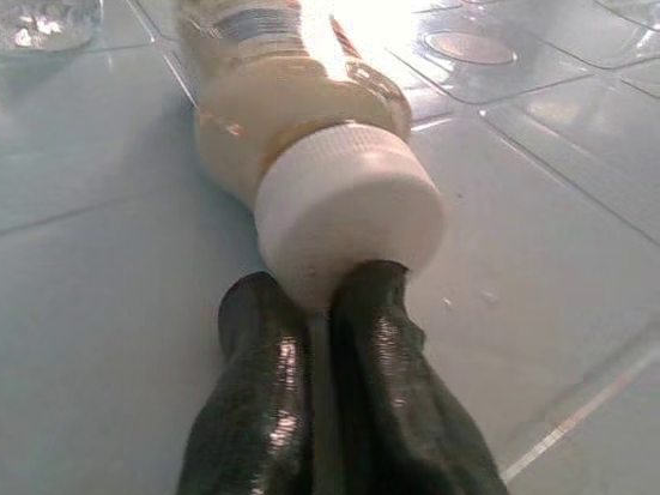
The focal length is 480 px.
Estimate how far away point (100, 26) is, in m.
0.21
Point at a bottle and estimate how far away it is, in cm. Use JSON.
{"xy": [304, 126], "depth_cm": 10.3}
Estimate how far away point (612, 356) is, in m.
0.11
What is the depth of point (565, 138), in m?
0.19
